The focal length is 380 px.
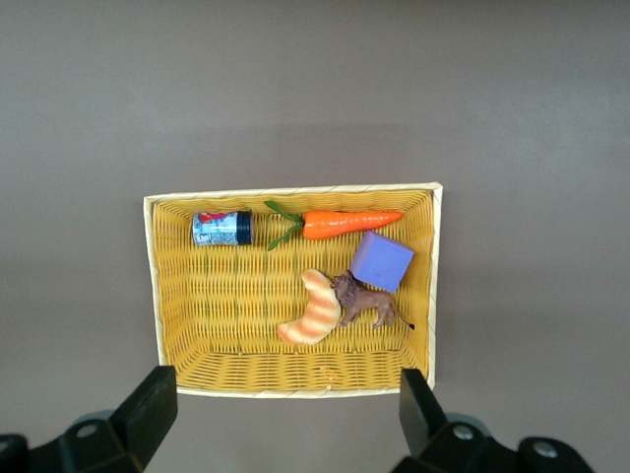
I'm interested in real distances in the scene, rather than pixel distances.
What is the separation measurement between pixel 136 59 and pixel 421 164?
43.0cm

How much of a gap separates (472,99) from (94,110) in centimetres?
54.1

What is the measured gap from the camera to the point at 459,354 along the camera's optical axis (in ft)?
1.92

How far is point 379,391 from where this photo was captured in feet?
1.71

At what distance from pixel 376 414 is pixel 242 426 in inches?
8.48

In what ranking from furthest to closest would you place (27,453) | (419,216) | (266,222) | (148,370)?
(148,370), (266,222), (419,216), (27,453)

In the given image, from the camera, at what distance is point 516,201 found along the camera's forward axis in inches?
21.75

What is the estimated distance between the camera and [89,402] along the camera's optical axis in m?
0.61

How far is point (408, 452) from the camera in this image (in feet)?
2.00

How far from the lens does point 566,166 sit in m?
0.55

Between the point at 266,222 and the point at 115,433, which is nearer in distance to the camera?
the point at 115,433

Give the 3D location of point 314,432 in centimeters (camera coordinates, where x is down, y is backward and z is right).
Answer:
(31.1, -60.9, -0.5)

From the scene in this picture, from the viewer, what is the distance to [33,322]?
59.0 centimetres

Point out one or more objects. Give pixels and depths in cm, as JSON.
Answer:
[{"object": "yellow basket", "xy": [296, 388], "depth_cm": 53.8}]

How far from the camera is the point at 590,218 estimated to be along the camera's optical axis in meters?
0.55

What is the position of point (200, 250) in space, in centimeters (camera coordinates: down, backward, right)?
(1.9, -56.7, -17.4)

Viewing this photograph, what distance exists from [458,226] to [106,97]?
0.54 m

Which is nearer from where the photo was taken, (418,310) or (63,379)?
(418,310)
